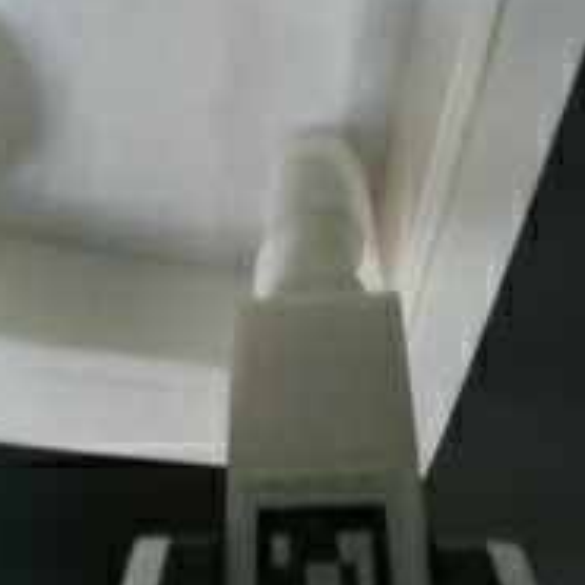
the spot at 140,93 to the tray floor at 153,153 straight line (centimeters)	1
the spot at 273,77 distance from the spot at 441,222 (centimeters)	5
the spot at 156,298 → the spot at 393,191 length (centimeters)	8
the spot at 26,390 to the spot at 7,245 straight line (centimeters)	3
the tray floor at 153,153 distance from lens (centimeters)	15
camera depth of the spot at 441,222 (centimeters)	13
